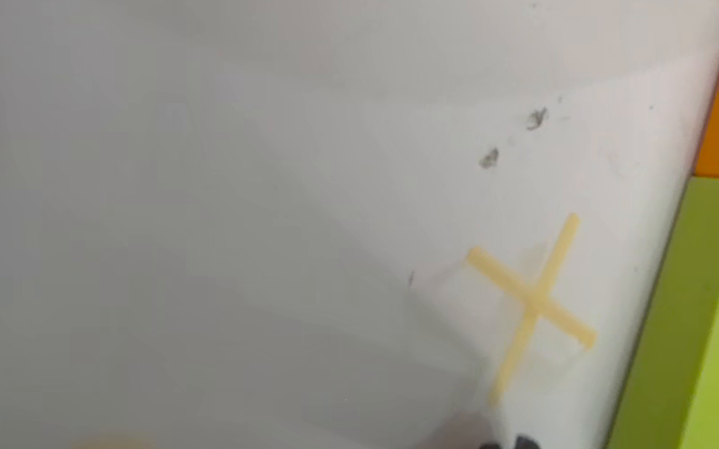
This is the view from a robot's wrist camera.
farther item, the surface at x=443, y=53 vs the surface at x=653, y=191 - the surface at x=653, y=191
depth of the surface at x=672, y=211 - 4.5 in
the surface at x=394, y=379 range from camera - 3.6 in
